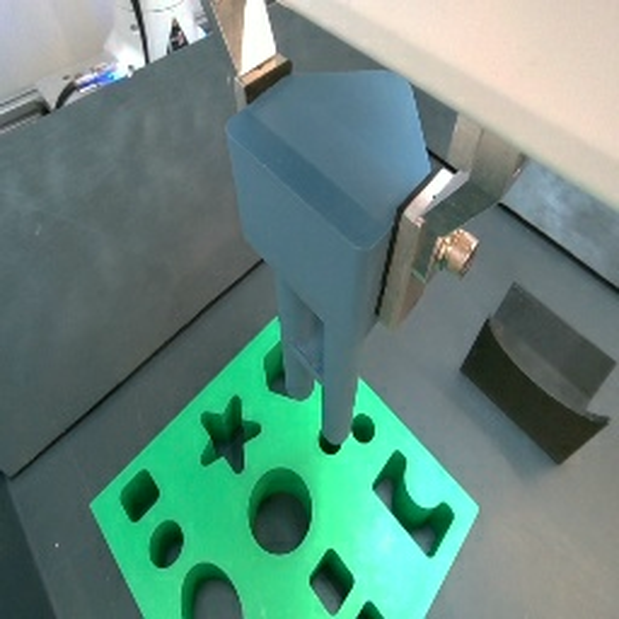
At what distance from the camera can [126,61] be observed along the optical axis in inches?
28.53

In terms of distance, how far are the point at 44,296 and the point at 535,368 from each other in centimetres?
51.1

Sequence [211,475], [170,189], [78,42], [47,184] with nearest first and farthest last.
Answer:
1. [211,475]
2. [47,184]
3. [170,189]
4. [78,42]

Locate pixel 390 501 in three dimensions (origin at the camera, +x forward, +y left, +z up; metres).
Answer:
(0.360, -0.084, -0.136)

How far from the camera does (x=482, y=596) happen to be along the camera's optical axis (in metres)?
0.33

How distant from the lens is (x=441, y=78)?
0.07 meters

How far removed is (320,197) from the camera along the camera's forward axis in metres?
0.12

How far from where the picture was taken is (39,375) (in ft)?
1.20

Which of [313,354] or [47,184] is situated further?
[47,184]

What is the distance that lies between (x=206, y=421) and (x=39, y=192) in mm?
223

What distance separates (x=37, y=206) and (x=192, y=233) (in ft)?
0.49

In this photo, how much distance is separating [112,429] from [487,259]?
49.1 cm

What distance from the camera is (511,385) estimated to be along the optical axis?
38.9 cm

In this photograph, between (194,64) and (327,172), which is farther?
(194,64)

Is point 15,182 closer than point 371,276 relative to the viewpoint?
No

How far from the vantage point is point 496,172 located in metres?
0.09

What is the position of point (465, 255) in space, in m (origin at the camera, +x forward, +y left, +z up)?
(0.114, -0.049, 0.013)

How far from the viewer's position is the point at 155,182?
16.13 inches

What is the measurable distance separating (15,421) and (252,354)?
0.751 feet

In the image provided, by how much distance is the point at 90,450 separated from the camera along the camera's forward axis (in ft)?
1.25

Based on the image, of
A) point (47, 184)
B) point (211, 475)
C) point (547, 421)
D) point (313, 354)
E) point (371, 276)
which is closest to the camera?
point (371, 276)

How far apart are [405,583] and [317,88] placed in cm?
27.4

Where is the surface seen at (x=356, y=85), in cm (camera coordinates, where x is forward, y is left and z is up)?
(14.6, -2.1, 6.6)
